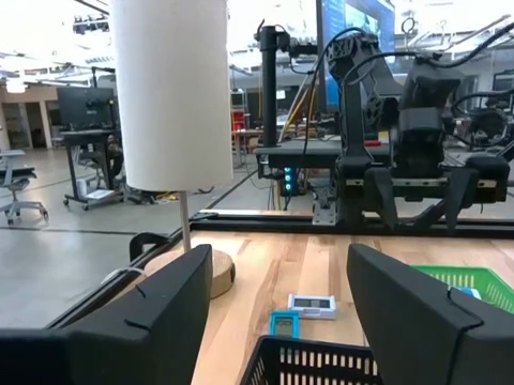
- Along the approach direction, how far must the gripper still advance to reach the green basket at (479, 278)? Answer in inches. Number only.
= 11.0
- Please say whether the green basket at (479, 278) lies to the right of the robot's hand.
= Yep
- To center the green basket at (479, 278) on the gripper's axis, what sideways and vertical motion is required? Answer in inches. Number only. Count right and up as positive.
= [11.0, -7.6]
